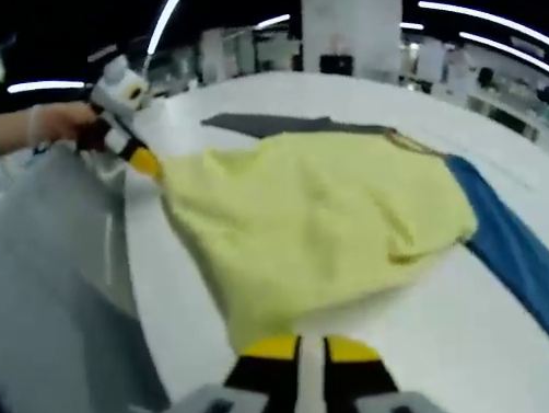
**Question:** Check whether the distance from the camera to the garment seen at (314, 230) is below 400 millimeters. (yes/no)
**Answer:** Yes

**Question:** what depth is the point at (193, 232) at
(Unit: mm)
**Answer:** Maybe 224 millimeters.

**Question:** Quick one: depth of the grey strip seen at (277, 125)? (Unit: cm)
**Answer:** That's 46.0 centimeters.

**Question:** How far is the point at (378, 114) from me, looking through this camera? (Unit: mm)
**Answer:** It's 501 millimeters away.

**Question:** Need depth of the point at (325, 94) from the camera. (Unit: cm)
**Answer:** It's roughly 71.2 centimeters from the lens.

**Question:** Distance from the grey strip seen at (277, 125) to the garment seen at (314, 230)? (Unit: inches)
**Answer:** About 12.6 inches apart.

